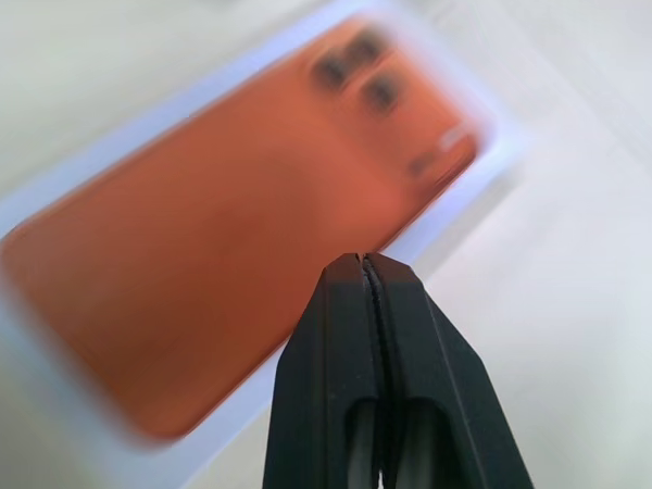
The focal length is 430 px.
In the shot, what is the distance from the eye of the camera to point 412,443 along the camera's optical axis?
0.202 ft

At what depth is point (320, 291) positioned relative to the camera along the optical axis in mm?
78

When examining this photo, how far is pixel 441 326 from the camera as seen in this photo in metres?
0.071

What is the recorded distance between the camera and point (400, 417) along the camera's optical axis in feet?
0.199

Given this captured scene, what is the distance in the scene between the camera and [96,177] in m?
0.154

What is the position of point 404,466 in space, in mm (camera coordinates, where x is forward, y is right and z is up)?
(63, 12, -33)

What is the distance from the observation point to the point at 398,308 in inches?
2.79

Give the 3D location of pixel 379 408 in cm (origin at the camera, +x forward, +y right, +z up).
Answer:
(6.1, 0.8, -2.3)

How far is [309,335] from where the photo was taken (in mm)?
69

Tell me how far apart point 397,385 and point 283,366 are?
0.018 metres

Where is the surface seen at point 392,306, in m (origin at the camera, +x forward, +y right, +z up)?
(0.071, 0.011, -0.010)

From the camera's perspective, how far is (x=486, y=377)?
2.54 inches

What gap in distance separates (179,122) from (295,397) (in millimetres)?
139

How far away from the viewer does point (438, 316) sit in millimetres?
73
